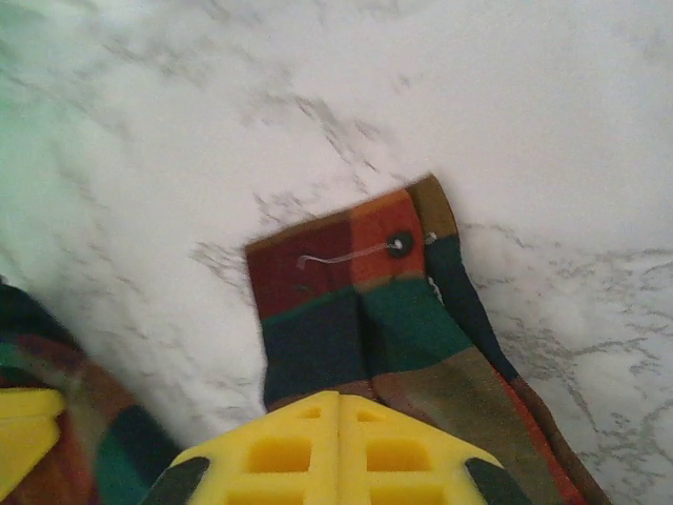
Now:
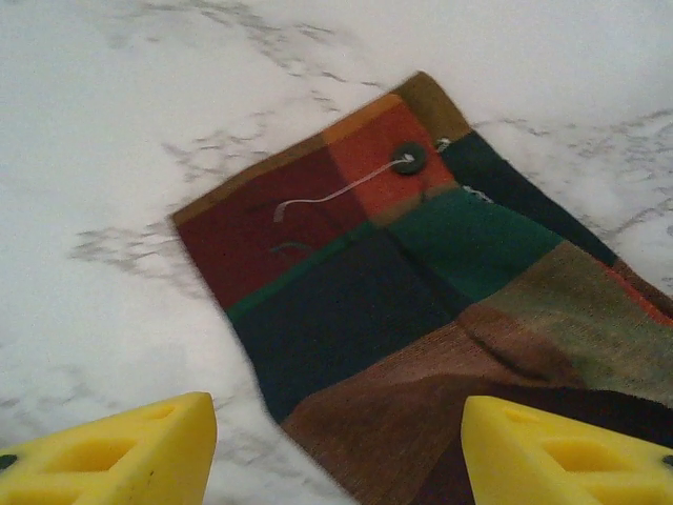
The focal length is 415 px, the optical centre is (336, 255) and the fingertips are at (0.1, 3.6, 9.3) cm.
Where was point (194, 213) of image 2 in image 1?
[259, 247]
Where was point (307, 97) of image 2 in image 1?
[349, 178]
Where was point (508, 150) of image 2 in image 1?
[490, 254]
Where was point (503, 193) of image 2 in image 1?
[453, 292]
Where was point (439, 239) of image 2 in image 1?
[393, 315]
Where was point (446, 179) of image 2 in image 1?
[417, 269]
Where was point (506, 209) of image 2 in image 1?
[442, 307]
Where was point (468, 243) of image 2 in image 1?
[408, 325]
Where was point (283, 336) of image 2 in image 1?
[284, 350]
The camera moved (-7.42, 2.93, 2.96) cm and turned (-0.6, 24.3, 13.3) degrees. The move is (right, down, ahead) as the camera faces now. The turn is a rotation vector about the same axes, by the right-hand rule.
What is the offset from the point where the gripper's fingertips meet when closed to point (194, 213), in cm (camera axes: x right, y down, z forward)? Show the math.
In image 1: (259, 247)
Lens distortion: small
Corrected for the turn = (259, 247) rotated by (0.6, -24.3, -13.3) degrees = (49, 285)
Disparity in x = 49 - 194 = -145 px
Pixels from centre = 49 - 336 = -287 px
Depth = (focal length * move right - pixels from centre * move ahead) / disparity = (415 * (-7.42) - (-287) * 2.96) / (-145) = (-3079.3 - (-849.52)) / (-145) = -2229.78 / (-145) = 15.4 cm
Right of the camera = (x - centre x) * depth / focal length = (194 - 336) * 15.4 / 415 = -5.3 cm
Down from the camera = (y - centre y) * depth / focal length = (213 - 255) * 15.4 / 415 = -1.6 cm
Offset = (right, down, depth) - fingertips = (-5.3, -1.6, 15.4) - (0.1, 3.6, 9.3) = (-5.4, -5.2, 6.1) cm
Is that point where the fingertips would close? no
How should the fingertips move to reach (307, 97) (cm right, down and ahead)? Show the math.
In image 1: (349, 178)
Lens distortion: small
Corrected for the turn = (349, 178) rotated by (0.6, -24.3, -13.3) degrees = (144, 187)
Disparity in x = 144 - 307 = -163 px
Pixels from centre = 144 - 336 = -192 px
Depth = (focal length * move right - pixels from centre * move ahead) / disparity = (415 * (-7.42) - (-192) * 2.96) / (-163) = (-3079.3 - (-568.32)) / (-163) = -2510.98 / (-163) = 15.4 cm
Right of the camera = (x - centre x) * depth / focal length = (307 - 336) * 15.4 / 415 = -1.1 cm
Down from the camera = (y - centre y) * depth / focal length = (97 - 255) * 15.4 / 415 = -5.9 cm
Offset = (right, down, depth) - fingertips = (-1.1, -5.9, 15.4) - (0.1, 3.6, 9.3) = (-1.2, -9.5, 6.1) cm
Is that point where the fingertips would close? no
